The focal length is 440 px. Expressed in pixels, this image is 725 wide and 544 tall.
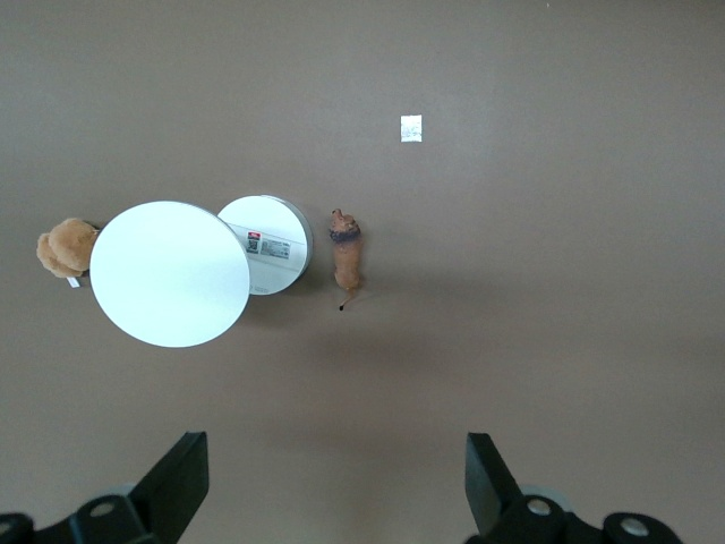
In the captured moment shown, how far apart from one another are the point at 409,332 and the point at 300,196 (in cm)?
21.6

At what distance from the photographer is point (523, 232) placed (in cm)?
52.3

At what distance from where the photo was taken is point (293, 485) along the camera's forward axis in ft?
2.010

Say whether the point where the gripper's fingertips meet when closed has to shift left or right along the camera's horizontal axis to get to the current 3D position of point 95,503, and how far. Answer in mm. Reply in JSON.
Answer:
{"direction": "left", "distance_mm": 54}

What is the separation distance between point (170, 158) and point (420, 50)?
322mm

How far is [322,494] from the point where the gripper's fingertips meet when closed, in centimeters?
51.3

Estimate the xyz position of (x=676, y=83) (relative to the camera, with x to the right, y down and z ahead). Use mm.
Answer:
(343, -213, 480)

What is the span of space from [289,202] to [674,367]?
1.706 feet

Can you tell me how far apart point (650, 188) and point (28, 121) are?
2.456ft

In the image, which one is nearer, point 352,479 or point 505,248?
point 505,248

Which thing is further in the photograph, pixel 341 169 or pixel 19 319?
pixel 19 319

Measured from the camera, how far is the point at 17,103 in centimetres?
53.0

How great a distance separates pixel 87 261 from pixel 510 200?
523mm

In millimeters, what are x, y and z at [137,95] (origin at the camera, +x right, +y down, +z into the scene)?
(-272, -216, 519)

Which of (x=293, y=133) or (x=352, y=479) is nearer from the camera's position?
(x=293, y=133)

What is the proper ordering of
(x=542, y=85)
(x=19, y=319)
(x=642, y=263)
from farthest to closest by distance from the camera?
(x=19, y=319)
(x=642, y=263)
(x=542, y=85)

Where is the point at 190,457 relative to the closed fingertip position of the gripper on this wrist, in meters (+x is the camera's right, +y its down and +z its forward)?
(-0.044, -0.006, -0.028)

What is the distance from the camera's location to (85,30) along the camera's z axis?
507 mm

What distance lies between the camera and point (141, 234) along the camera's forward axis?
32.5 centimetres

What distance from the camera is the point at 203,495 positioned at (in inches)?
5.65

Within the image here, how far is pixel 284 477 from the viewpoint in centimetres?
61.1

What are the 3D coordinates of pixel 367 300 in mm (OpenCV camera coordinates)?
(2, 30, 553)

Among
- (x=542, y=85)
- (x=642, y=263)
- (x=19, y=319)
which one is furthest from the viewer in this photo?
(x=19, y=319)

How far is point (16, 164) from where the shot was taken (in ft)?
1.790

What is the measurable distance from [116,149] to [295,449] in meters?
0.450

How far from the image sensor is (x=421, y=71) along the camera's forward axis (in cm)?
49.4

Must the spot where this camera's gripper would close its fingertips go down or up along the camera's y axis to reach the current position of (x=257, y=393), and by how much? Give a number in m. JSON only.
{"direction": "down", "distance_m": 0.094}
